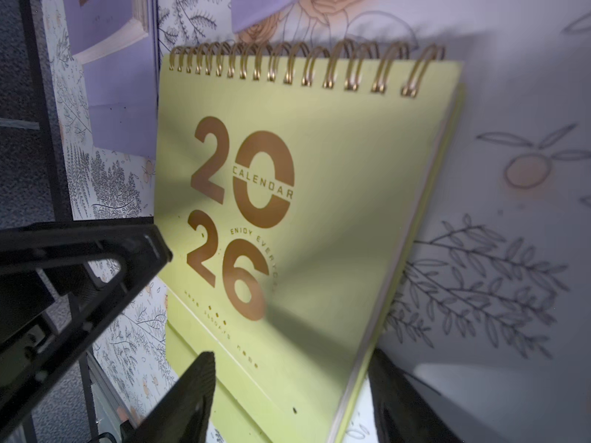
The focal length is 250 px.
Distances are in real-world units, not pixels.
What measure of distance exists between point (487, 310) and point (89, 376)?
2.226ft

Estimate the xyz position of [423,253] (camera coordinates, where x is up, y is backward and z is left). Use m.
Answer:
(-0.010, -0.082, -0.041)

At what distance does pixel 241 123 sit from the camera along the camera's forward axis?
0.353 ft

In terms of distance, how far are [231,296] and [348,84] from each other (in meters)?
0.105

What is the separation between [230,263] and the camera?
0.126 metres

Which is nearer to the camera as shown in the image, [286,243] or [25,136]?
[286,243]

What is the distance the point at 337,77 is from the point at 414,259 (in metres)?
0.062

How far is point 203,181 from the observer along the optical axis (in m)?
0.130

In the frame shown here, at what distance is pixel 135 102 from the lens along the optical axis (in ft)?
0.603

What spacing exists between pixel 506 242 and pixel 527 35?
0.048 meters

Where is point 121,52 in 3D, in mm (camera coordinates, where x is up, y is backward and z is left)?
(120, -185, 132)

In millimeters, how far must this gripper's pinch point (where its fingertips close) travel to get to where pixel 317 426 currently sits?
37

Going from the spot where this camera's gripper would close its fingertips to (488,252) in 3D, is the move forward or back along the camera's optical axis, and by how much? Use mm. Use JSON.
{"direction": "back", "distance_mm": 23}

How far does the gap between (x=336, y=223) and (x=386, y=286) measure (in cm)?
2.6

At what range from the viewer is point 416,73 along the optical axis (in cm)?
7.1

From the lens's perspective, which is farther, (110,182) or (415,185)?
(110,182)

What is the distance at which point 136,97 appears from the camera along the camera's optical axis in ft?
0.595

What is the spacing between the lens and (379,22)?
80 mm

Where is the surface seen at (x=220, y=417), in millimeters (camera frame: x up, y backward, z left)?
(-121, -161, 50)

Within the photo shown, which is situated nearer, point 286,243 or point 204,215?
point 286,243

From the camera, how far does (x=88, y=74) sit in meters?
0.238

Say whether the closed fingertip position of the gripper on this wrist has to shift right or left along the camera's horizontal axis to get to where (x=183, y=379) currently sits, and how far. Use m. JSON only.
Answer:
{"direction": "left", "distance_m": 0.034}

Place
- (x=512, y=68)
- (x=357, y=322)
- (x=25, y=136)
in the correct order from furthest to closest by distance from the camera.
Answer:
(x=25, y=136) → (x=357, y=322) → (x=512, y=68)

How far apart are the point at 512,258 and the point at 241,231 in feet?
0.319

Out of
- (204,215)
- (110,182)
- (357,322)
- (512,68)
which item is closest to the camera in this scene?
(512,68)

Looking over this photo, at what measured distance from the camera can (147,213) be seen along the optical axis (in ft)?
0.682

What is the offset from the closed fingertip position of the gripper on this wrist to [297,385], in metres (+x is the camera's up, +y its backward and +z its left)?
(-0.017, -0.016, -0.003)
